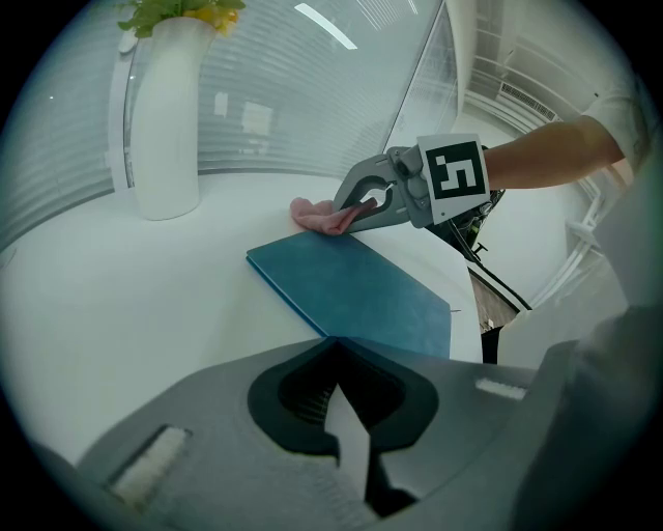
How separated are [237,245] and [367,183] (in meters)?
0.182

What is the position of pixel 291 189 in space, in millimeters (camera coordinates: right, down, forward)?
(-104, -185, 368)

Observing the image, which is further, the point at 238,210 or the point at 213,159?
the point at 213,159

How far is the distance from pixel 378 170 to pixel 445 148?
0.082 metres

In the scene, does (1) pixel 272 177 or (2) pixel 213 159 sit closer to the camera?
(2) pixel 213 159

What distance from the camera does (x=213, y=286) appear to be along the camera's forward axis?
12.0cm

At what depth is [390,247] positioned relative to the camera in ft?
0.954

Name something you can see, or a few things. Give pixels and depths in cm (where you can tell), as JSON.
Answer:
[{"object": "notebook", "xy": [357, 290], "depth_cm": 16.9}, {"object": "vase", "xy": [166, 124]}, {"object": "cloth", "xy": [315, 216], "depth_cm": 21.5}]

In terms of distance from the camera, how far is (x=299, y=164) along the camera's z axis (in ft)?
1.647

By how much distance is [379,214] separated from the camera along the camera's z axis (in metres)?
0.193

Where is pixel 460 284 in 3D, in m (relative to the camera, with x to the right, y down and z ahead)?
(0.276, 0.048, 0.281)

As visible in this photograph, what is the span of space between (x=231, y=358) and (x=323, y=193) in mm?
426

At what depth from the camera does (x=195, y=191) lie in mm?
178

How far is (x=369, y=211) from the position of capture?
0.208 m

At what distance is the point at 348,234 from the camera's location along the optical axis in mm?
255

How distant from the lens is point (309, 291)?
0.482 feet

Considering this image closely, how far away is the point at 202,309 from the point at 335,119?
0.681 meters

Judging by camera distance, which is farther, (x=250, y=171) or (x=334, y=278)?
(x=250, y=171)
